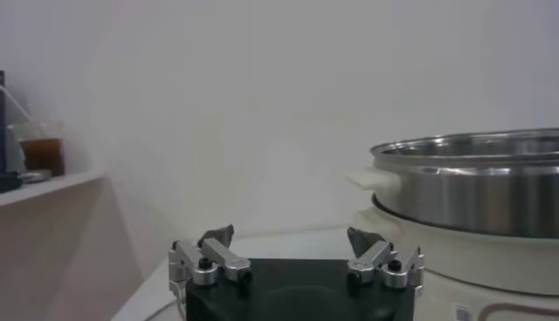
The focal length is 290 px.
<question>Say how far the point at (450, 76) is from the point at (400, 111). Report lengths in centimeters. Round it. Answer in JSON.</question>
<answer>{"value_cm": 14}</answer>
<question>How far back from the lens is the point at (141, 34) (centimeters)? Round it. Answer in JSON.</question>
<answer>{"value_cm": 69}</answer>
<question>Would you say the point at (119, 217) or the point at (401, 166) is farther from the camera? Answer in JSON.</question>
<answer>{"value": "point at (119, 217)"}</answer>
<question>At what distance from the camera does the point at (535, 44) appear (centimeters)? Round it. Answer in JSON.</question>
<answer>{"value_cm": 64}</answer>
